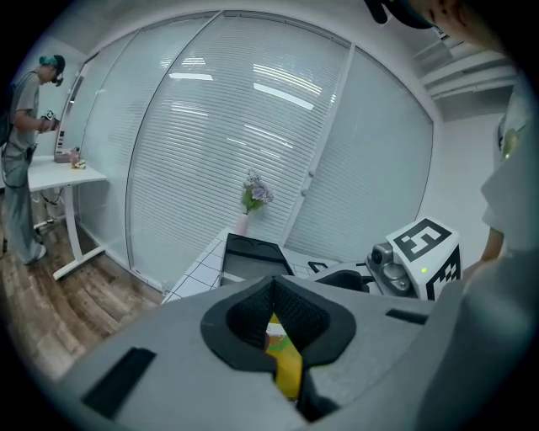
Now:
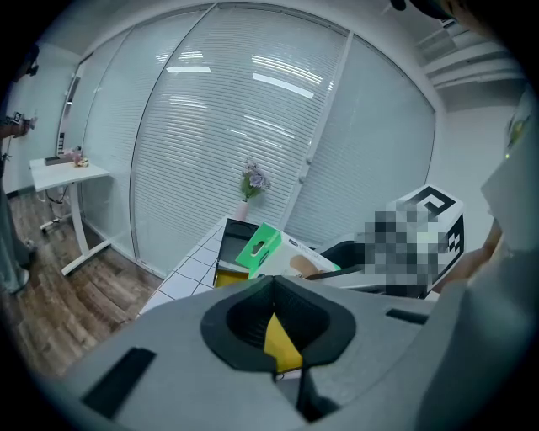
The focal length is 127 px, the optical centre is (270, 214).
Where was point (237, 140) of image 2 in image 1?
[238, 150]
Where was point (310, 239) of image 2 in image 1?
[312, 252]
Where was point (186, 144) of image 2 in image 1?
[185, 152]
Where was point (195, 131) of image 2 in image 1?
[195, 139]
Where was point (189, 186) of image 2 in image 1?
[187, 196]
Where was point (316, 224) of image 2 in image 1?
[317, 237]
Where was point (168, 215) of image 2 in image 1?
[164, 225]
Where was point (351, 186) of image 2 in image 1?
[353, 198]
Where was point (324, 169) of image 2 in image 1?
[326, 182]
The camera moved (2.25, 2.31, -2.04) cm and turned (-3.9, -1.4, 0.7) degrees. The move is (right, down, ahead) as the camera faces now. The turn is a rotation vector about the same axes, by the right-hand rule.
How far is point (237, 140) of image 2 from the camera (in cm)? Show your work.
Match in image 1: (238, 150)
Lens distortion: too large to triangulate
Depth: about 59.0 cm
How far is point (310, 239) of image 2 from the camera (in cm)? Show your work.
Match in image 1: (312, 252)
Lens distortion: small
Corrected for the turn = (312, 252) rotated by (3.9, 1.4, -0.7) degrees = (315, 243)
Disparity in x = 315 - 310 = 5 px, too small to triangulate
Depth: about 76.8 cm
